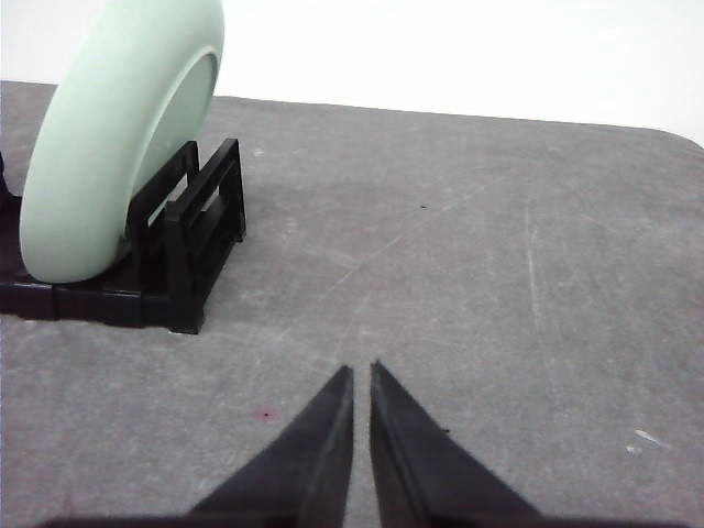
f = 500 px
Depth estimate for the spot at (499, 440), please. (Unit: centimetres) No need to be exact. It's 25 cm away.
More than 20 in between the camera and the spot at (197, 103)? no
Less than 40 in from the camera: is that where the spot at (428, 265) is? yes
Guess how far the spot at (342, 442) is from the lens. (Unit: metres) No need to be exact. Maybe 0.09 m.
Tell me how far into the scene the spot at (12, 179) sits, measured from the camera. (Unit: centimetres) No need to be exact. Looks like 44 cm.
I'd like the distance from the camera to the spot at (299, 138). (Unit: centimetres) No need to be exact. 57 cm, roughly.
